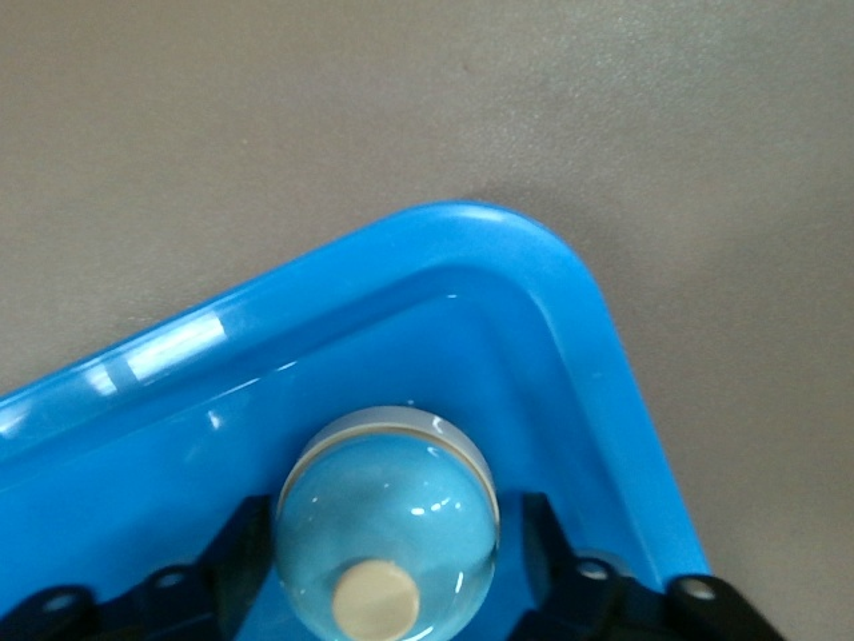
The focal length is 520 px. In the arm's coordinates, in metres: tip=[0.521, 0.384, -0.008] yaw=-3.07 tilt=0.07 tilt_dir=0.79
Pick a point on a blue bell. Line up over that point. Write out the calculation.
Blue bell: at (387, 521)
Spot straight below the gripper: (396, 510)
Error right in the image: about 0.004 m
Error up in the image: about 0.023 m (measured parallel to the ground, though from here the point appears below the landing spot)
Image right, in the arm's axes = (cos(yaw), sin(yaw)) = (cos(-3.07), sin(-3.07)) = (-0.997, -0.072)
Image up, in the arm's axes = (-sin(yaw), cos(yaw)) = (0.072, -0.997)
Move = error right * image right + error up * image up = 0.004 * (-0.997, -0.072) + 0.023 * (0.072, -0.997) = (-0.002, -0.023) m
Target = tip + move = (0.521, 0.384) + (-0.002, -0.023) = (0.519, 0.361) m
Length of the move = sqrt((-0.002)^2 + (-0.023)^2) = 0.023 m
Lined up before the move (within 0.02 m)? 0.023 >= 0.02, so no
